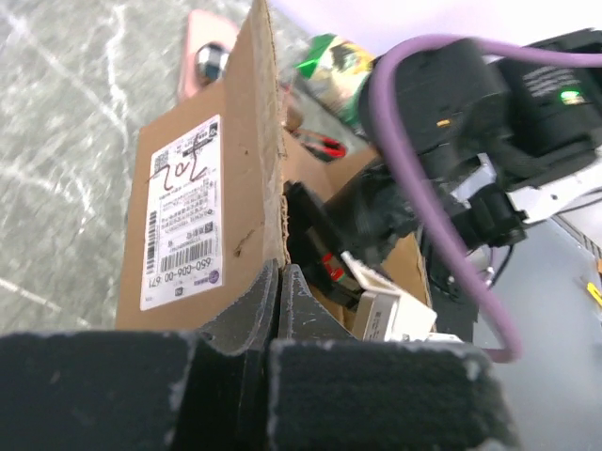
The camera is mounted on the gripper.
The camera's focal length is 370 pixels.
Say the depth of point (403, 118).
19.2 centimeters
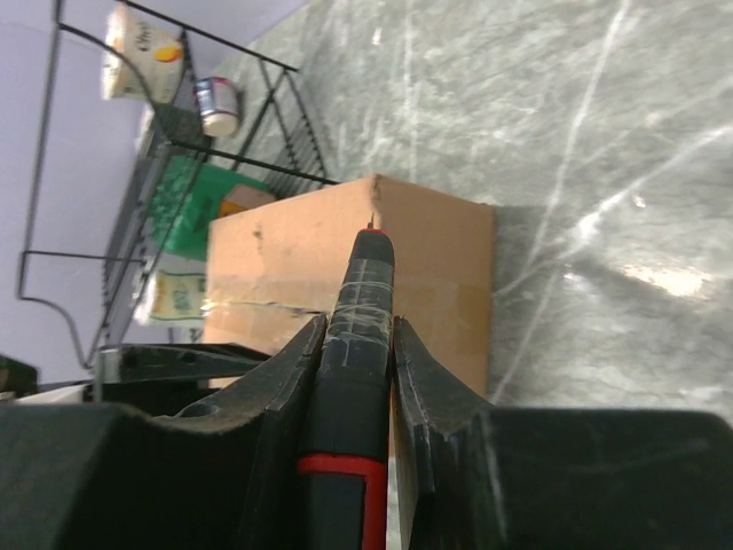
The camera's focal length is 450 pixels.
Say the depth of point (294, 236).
31.0 centimeters
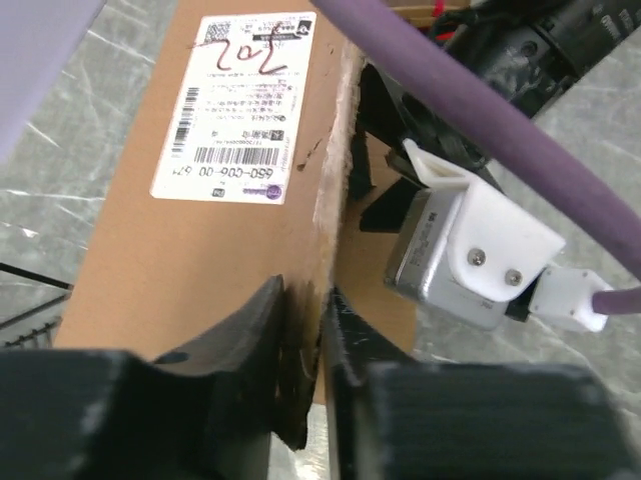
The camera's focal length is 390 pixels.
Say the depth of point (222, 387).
5.4 centimeters
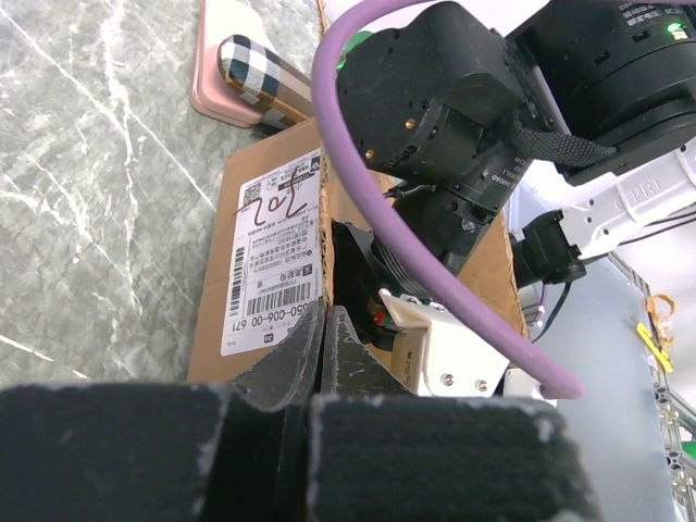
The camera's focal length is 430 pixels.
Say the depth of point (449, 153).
19.3 centimeters
